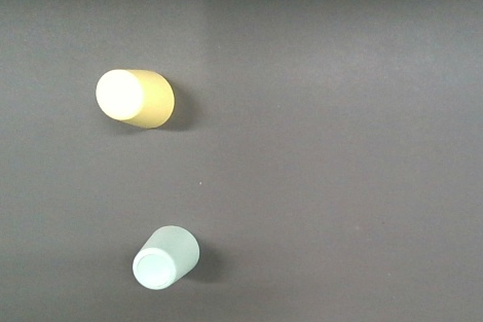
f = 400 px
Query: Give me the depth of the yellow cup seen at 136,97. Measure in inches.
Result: 17.9
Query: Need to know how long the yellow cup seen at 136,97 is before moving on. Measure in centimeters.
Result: 10.5
